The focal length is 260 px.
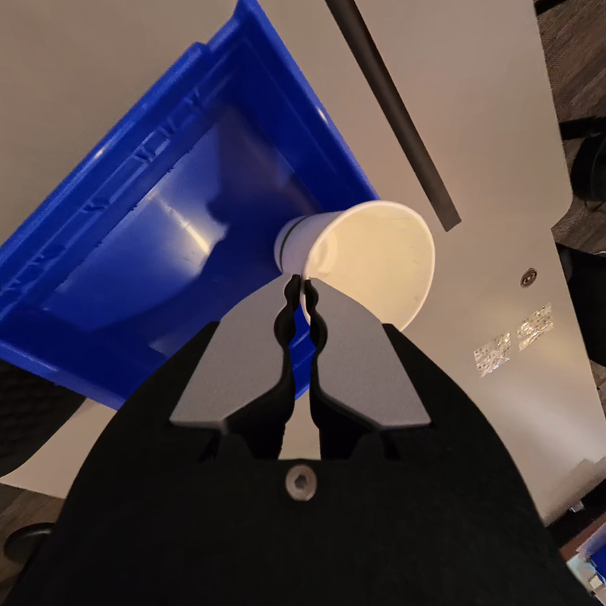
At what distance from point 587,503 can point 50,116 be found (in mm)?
1761

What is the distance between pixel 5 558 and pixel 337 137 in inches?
83.61

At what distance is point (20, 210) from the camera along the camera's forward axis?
211mm

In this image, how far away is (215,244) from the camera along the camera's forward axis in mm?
261

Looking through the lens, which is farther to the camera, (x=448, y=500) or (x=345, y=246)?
(x=345, y=246)

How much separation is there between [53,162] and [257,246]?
0.563 ft

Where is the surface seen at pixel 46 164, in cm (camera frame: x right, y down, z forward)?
(-20.1, -10.9, 20.4)

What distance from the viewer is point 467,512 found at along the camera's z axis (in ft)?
0.150

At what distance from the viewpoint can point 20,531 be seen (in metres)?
1.136

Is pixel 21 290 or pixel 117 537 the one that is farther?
pixel 21 290

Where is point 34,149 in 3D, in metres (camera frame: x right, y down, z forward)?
(-0.206, -0.117, 0.199)

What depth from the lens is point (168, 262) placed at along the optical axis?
0.256 m

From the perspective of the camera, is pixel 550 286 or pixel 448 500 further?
pixel 550 286

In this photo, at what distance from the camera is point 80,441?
12.03 inches

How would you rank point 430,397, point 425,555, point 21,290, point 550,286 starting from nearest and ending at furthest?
point 425,555 → point 430,397 → point 21,290 → point 550,286

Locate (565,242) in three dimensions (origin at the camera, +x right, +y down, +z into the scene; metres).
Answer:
(1.399, -0.325, 1.397)

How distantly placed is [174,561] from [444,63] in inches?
15.06

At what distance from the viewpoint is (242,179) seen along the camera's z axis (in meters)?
0.245

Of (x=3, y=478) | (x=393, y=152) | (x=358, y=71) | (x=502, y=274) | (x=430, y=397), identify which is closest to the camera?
(x=430, y=397)

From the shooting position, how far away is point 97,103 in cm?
19.9

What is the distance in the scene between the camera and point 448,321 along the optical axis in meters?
0.434

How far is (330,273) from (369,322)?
112 mm

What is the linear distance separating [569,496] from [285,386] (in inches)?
58.14
